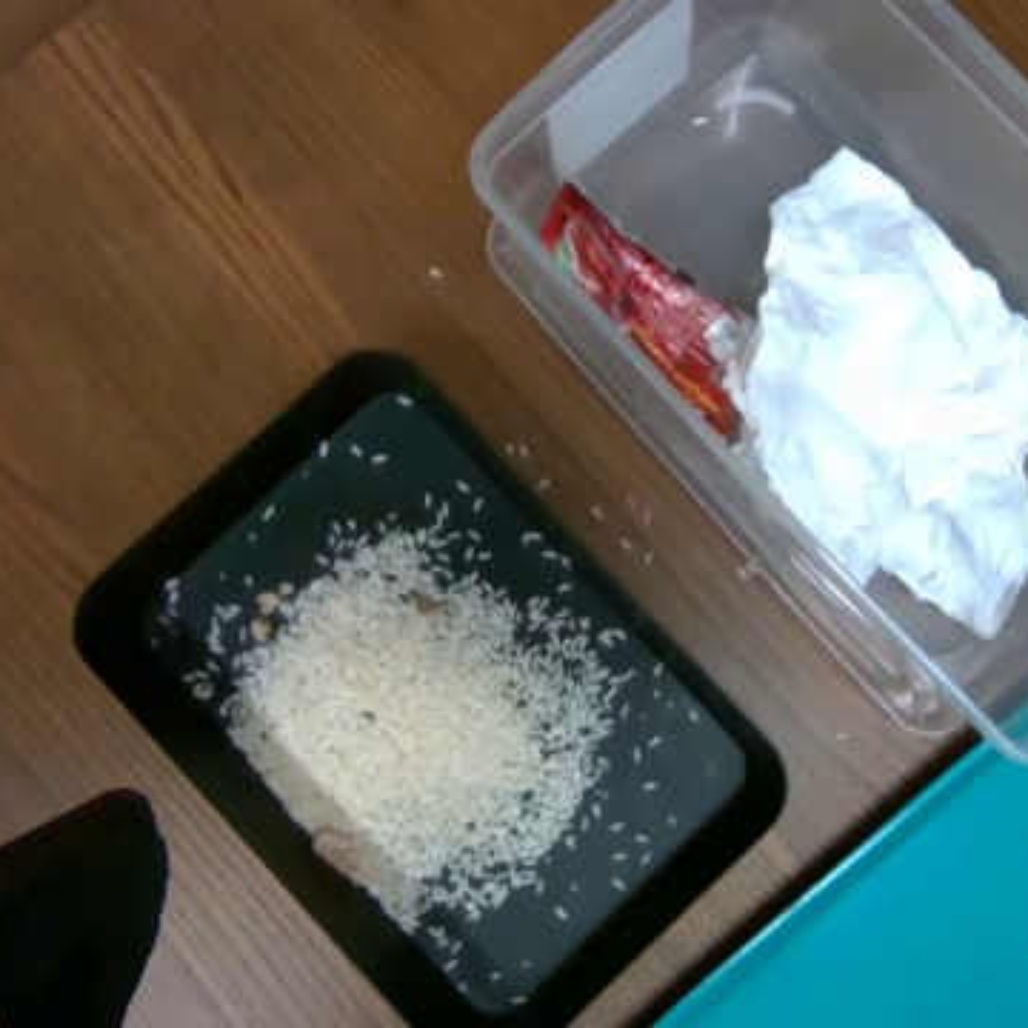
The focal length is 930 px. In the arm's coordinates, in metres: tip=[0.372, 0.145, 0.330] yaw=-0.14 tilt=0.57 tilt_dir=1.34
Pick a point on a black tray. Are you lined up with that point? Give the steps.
Black tray: at (238, 543)
Spot straight below the gripper: (567, 671)
Offset right in the image ≈ -0.153 m
Offset up in the image ≈ 0.057 m
Image right, in the arm's axes = (cos(yaw), sin(yaw)) = (cos(-0.14), sin(-0.14)) = (0.990, -0.140)
Image up, in the arm's axes = (-sin(yaw), cos(yaw)) = (0.140, 0.990)
Move = offset right × image right + offset up × image up = -0.153 × (0.990, -0.140) + 0.057 × (0.140, 0.990) = (-0.143, 0.078) m
Target = tip + move = (0.372, 0.145) + (-0.143, 0.078) = (0.229, 0.223) m
Distance to move = √((-0.143)² + 0.078²) = 0.163 m
Lined up (within 0.02 m)? 0.163 ≥ 0.02, so no
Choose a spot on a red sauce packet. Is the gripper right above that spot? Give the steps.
Red sauce packet: at (681, 326)
Spot straight below the gripper: (567, 671)
Offset right in the image ≈ 0.050 m
Offset up in the image ≈ 0.159 m
Image right, in the arm's axes = (cos(yaw), sin(yaw)) = (cos(-0.14), sin(-0.14)) = (0.990, -0.140)
Image up, in the arm's axes = (-sin(yaw), cos(yaw)) = (0.140, 0.990)
Move = offset right × image right + offset up × image up = 0.050 × (0.990, -0.140) + 0.159 × (0.140, 0.990) = (0.072, 0.150) m
Target = tip + move = (0.372, 0.145) + (0.072, 0.150) = (0.444, 0.295) m
Distance to move = √(0.072² + 0.150²) = 0.166 m
Lined up (within 0.02 m)? 0.166 ≥ 0.02, so no
